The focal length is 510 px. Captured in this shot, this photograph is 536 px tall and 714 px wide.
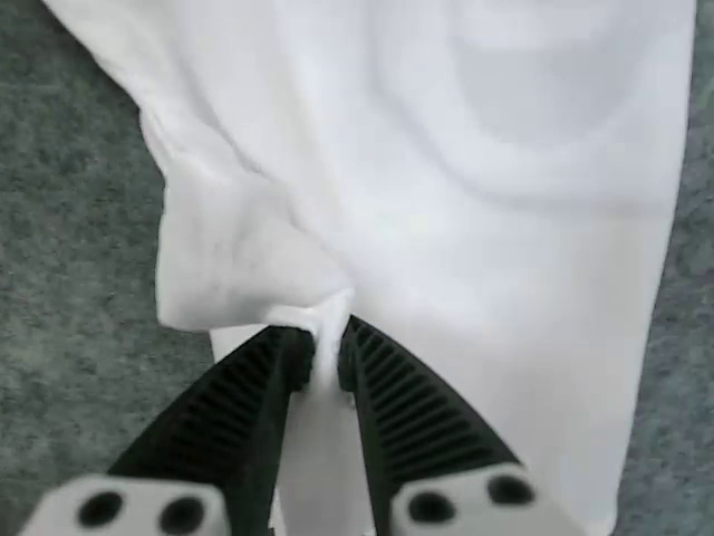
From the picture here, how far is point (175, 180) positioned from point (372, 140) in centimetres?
5.1

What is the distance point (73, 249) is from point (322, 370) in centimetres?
7.9

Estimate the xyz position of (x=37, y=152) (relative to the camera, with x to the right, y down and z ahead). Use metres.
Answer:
(-0.082, -0.028, 0.132)

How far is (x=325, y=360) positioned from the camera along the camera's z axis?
13.0 centimetres

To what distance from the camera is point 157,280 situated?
14.6cm

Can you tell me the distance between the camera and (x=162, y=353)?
0.161 m

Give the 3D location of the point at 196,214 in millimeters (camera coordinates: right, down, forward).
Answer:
(-40, -12, 132)

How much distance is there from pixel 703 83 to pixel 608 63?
0.023 meters

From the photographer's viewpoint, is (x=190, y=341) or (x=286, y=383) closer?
(x=286, y=383)

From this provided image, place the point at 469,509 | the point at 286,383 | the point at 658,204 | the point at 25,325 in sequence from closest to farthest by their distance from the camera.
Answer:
the point at 469,509 < the point at 286,383 < the point at 658,204 < the point at 25,325

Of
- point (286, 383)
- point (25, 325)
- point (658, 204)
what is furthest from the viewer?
point (25, 325)

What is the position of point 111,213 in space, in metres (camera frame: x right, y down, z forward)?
(-0.066, -0.013, 0.139)

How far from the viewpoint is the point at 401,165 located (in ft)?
0.445

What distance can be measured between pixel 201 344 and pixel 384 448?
0.289 ft

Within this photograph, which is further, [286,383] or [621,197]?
[621,197]

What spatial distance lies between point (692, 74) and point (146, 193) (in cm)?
14.0

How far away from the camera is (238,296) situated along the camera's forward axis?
0.460 ft

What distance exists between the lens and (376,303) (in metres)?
0.144

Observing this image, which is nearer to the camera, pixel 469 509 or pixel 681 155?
pixel 469 509

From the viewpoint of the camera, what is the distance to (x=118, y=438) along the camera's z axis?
0.591 feet

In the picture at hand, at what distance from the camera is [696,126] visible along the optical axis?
0.127m

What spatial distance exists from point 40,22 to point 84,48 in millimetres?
11

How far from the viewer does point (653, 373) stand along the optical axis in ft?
0.531
